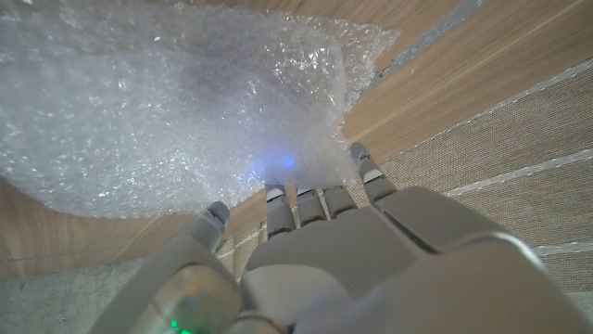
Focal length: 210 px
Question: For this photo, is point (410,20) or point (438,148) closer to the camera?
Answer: point (410,20)

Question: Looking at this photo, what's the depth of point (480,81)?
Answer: about 10.4 inches

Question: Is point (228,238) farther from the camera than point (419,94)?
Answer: yes

